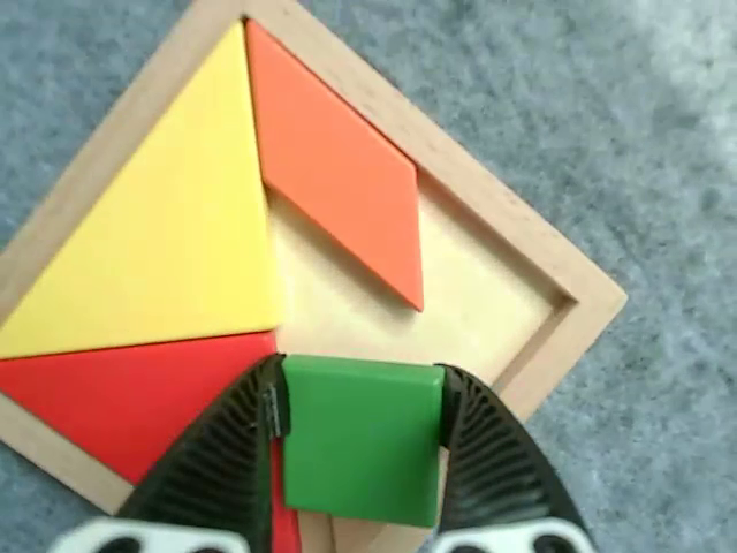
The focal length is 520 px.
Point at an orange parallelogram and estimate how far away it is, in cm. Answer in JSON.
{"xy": [336, 163], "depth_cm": 11.9}
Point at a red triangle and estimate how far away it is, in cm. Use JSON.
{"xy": [127, 396], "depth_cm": 12.1}
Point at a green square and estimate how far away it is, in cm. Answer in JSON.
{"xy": [361, 438], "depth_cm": 11.3}
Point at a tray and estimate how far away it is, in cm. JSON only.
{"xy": [506, 220], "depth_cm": 12.5}
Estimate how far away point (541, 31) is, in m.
0.128
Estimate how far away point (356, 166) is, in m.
0.120
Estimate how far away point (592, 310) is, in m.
0.128
